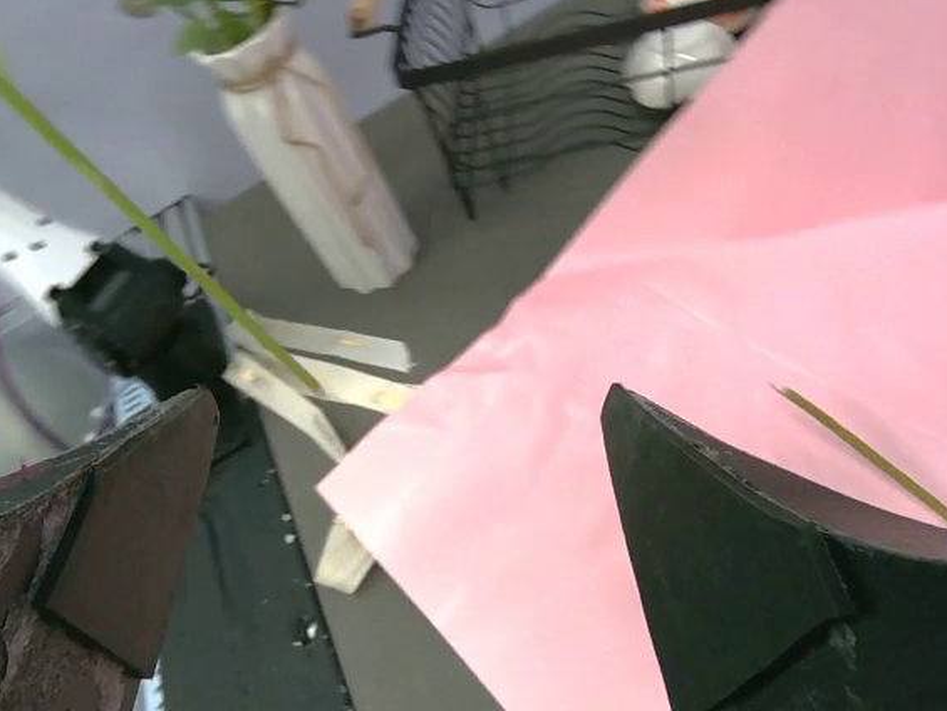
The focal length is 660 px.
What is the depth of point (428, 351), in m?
0.53
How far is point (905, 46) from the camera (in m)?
0.40
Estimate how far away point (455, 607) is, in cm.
39.3
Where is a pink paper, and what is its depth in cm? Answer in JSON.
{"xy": [778, 245], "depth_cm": 46.4}
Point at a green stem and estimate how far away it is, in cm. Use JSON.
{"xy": [885, 467], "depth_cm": 35.3}
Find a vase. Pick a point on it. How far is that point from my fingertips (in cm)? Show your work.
Where the fingertips would meet: pixel (409, 403), depth: about 14.9 cm
Vase: pixel (282, 106), depth: about 45.2 cm
Ahead = object depth - fingertip depth = 45.2 - 14.9 = 30.3 cm
Right of the fingertips: about -9.5 cm
Down from the fingertips: about -16.3 cm
Total distance = sqrt(ahead^2 + right^2 + down^2) = sqrt(30.3^2 + (-9.5)^2 + (-16.3)^2) = 35.7 cm
